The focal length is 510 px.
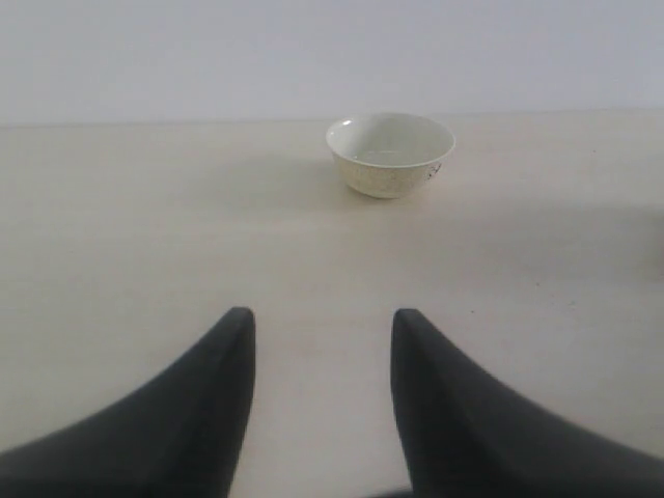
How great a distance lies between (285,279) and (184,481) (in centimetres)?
34.8

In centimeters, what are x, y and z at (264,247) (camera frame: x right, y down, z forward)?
(-5.8, 1.9, 44.6)

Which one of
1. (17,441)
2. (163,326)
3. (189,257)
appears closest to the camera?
(17,441)

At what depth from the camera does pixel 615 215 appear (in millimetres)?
481

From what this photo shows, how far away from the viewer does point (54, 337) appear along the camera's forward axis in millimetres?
362

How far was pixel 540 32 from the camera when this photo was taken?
63.1 cm

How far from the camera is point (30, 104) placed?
644 millimetres

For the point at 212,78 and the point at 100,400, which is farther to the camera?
the point at 212,78

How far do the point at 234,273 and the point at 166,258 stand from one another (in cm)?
6.5

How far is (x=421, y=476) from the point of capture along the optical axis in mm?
93

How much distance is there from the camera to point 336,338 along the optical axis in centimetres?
35.7

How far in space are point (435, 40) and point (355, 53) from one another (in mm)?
98

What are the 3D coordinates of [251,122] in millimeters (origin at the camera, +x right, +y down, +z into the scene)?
(-104, -136, 675)

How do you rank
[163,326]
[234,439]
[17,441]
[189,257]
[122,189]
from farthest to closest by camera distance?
1. [122,189]
2. [189,257]
3. [163,326]
4. [17,441]
5. [234,439]

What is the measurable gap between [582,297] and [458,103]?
0.365m

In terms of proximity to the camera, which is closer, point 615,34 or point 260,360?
point 260,360

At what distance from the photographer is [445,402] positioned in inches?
3.06

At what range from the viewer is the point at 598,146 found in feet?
1.968

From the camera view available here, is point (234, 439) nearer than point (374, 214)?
Yes

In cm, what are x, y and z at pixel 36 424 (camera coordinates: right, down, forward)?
(-17.3, 11.7, 30.4)

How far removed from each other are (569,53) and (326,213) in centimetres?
40.0

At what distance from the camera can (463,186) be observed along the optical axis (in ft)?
1.736

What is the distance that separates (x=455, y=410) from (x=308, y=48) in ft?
1.977
